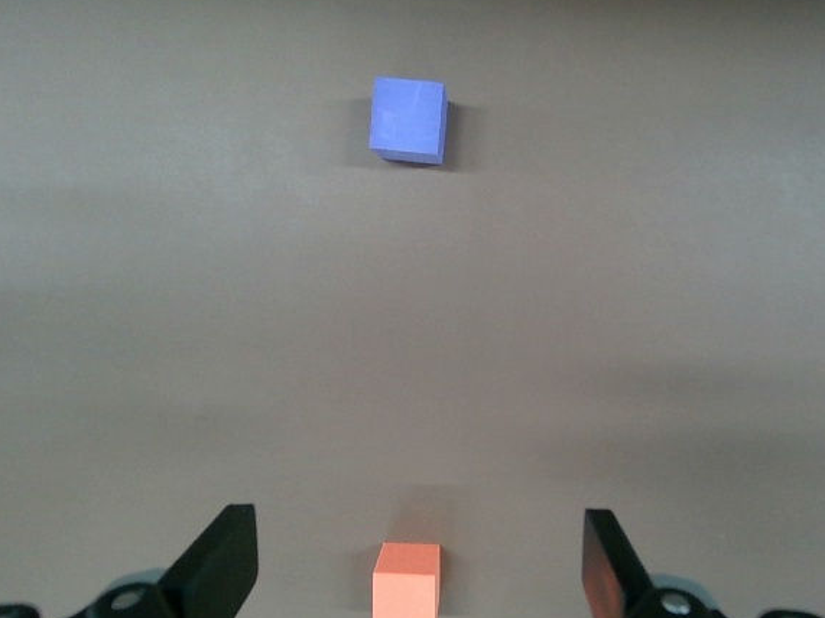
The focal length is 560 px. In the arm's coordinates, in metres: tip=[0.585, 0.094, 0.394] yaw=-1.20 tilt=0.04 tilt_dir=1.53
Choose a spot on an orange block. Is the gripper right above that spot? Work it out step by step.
Orange block: at (406, 588)
Going straight down, the gripper lands at: (462, 336)
Gap right in the picture ≈ -0.056 m
Gap up in the picture ≈ -0.237 m
Picture right, in the arm's axes = (cos(yaw), sin(yaw)) = (cos(-1.20), sin(-1.20)) = (0.362, -0.932)
Picture up, in the arm's axes = (-sin(yaw), cos(yaw)) = (0.932, 0.362)
Move = gap right * picture right + gap up * picture up = -0.056 * (0.362, -0.932) + (-0.237) * (0.932, 0.362) = (-0.241, -0.034) m
Target = tip + move = (0.585, 0.094) + (-0.241, -0.034) = (0.344, 0.060) m
Distance to move = sqrt((-0.241)^2 + (-0.034)^2) = 0.243 m
Lined up (within 0.02 m)? 0.243 >= 0.02, so no
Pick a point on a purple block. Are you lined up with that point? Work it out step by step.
Purple block: at (409, 119)
Going straight down, the gripper lands at: (462, 336)
Gap right in the picture ≈ -0.040 m
Gap up in the picture ≈ 0.195 m
Picture right, in the arm's axes = (cos(yaw), sin(yaw)) = (cos(-1.20), sin(-1.20)) = (0.362, -0.932)
Picture up, in the arm's axes = (-sin(yaw), cos(yaw)) = (0.932, 0.362)
Move = gap right * picture right + gap up * picture up = -0.040 * (0.362, -0.932) + 0.195 * (0.932, 0.362) = (0.167, 0.108) m
Target = tip + move = (0.585, 0.094) + (0.167, 0.108) = (0.752, 0.202) m
Distance to move = sqrt(0.167^2 + 0.108^2) = 0.199 m
Lined up (within 0.02 m)? 0.199 >= 0.02, so no
